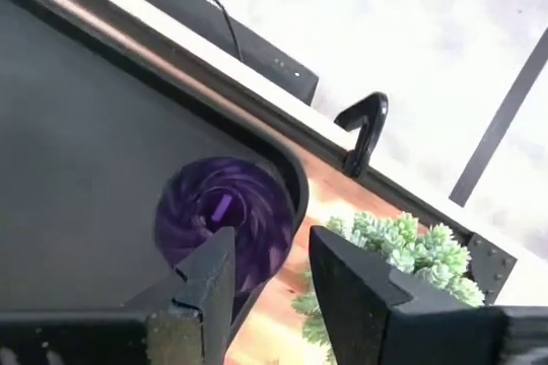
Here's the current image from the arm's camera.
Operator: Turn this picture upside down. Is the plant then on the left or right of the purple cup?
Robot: left
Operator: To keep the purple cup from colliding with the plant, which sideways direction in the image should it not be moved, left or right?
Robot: right
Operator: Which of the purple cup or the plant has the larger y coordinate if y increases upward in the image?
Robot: the purple cup
